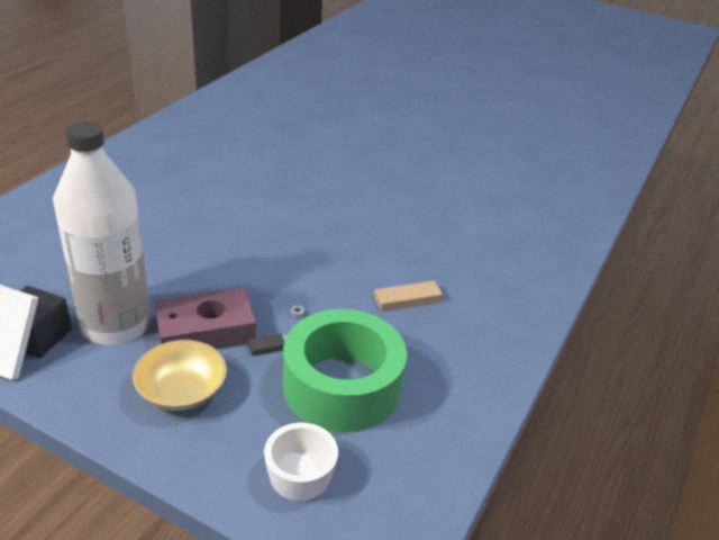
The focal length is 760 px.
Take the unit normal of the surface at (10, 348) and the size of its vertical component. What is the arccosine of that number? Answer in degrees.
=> 55
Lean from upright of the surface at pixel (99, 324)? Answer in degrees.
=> 0
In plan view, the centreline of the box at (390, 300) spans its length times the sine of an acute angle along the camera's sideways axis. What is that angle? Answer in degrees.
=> 69
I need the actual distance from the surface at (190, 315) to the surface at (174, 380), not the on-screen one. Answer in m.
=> 0.07
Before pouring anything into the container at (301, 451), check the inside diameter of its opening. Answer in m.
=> 0.05
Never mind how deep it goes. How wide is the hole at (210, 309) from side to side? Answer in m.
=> 0.03
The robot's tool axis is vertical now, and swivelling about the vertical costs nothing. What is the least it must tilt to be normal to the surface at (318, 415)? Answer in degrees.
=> 90
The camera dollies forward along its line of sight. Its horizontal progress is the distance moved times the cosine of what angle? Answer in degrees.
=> 38
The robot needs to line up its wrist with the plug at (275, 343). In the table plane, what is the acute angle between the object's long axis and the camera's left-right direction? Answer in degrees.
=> 20
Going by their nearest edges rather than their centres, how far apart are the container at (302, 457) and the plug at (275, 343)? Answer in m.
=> 0.12
